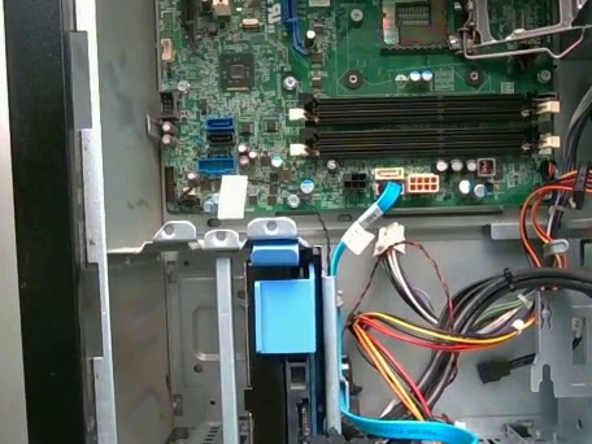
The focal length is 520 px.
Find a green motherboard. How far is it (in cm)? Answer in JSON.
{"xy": [316, 81], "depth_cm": 32.0}
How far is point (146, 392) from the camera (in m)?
0.28
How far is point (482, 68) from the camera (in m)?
0.32
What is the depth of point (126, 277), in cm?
26.5
